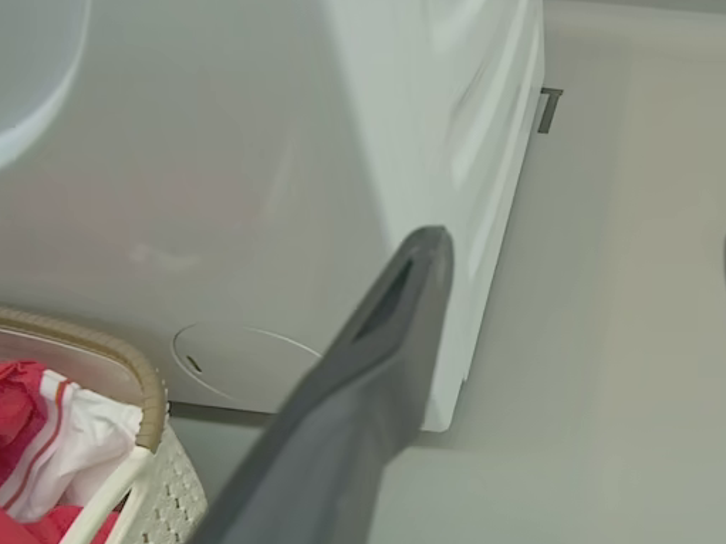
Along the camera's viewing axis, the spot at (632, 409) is 48.0 cm out.
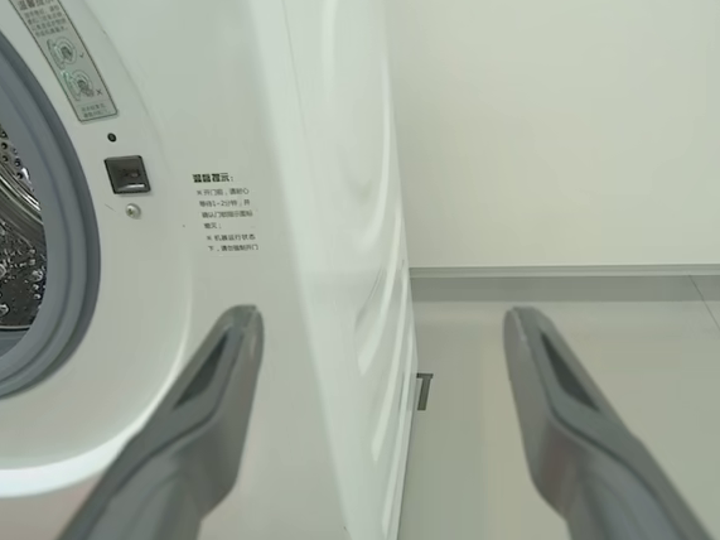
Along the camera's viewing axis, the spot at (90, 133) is 33.0 cm out.
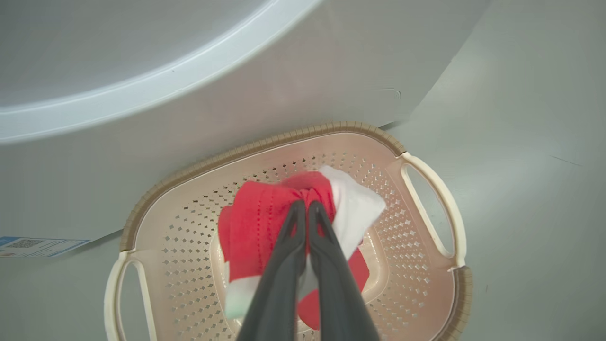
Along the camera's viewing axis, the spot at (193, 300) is 25.4 cm out.
